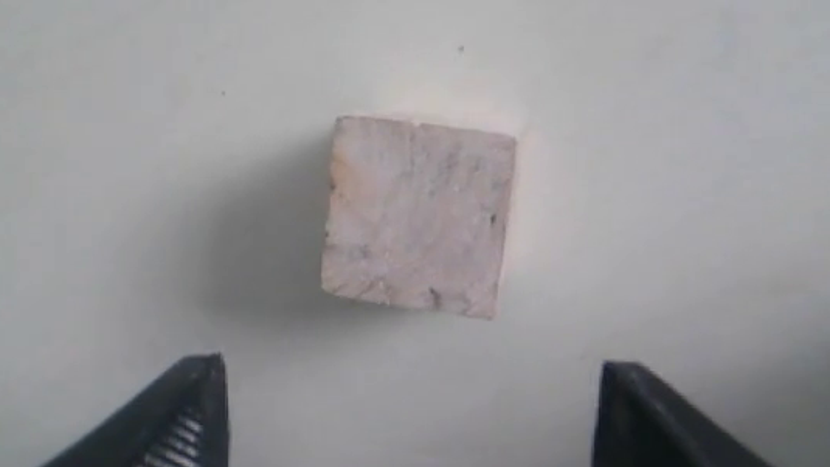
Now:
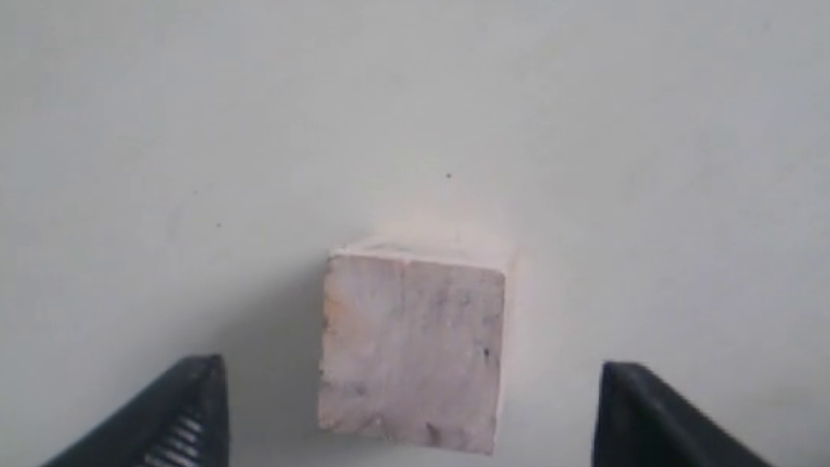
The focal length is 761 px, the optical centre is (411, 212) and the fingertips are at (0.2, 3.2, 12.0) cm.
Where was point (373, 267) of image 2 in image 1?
[382, 129]
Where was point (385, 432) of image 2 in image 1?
[388, 295]
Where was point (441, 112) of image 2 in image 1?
out of view
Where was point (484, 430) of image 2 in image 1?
[486, 296]
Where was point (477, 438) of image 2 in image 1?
[478, 303]
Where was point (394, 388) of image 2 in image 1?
[399, 252]
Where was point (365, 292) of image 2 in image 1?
[373, 154]
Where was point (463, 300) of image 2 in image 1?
[472, 165]
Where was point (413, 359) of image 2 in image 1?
[419, 223]
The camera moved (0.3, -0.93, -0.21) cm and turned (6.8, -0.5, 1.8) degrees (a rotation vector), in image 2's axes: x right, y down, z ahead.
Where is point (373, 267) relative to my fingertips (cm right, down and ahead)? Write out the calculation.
In image 1: (382, 129)
Lens distortion: small
With the camera's turn undone = (382, 129) rotated by (-6.8, 0.5, -1.8) degrees = (388, 220)
Shift in y = 220 − 267 = -47 px
Pixels from centre = 220 − 212 = 8 px
Depth = (focal length × move down − pixels from centre × move ahead) / shift = (761 × (-0.93) − 8 × (-0.21)) / (-47) = (-707.73 − (-1.68)) / (-47) = -706.05 / (-47) = 15.0 cm
Right of the camera = (x − centre x) × depth / focal length = (373 − 411) × 15.0 / 761 = -0.7 cm
Down from the camera = (y − centre y) × depth / focal length = (267 − 212) × 15.0 / 761 = 1.1 cm
From the fingertips = (right, down, depth) − fingertips = (-0.7, 1.1, 15.0) − (0.2, 3.2, 12.0) = (-0.9, -2.1, 3.0) cm
Between the fingers? no
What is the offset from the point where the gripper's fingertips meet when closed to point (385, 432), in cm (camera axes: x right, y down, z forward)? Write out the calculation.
In image 1: (388, 295)
Lens distortion: small
With the camera's turn undone = (388, 295) rotated by (-6.8, 0.5, -1.8) degrees = (398, 389)
Shift in y = 389 − 432 = -43 px
Pixels from centre = 389 − 212 = 177 px
Depth = (focal length × move down − pixels from centre × move ahead) / shift = (761 × (-0.93) − 177 × (-0.21)) / (-43) = (-707.73 − (-37.17)) / (-43) = -670.56 / (-43) = 15.6 cm
Right of the camera = (x − centre x) × depth / focal length = (385 − 411) × 15.6 / 761 = -0.5 cm
Down from the camera = (y − centre y) × depth / focal length = (432 − 212) × 15.6 / 761 = 4.5 cm
From the fingertips = (right, down, depth) − fingertips = (-0.5, 4.5, 15.6) − (0.2, 3.2, 12.0) = (-0.7, 1.3, 3.6) cm
Between the fingers? no
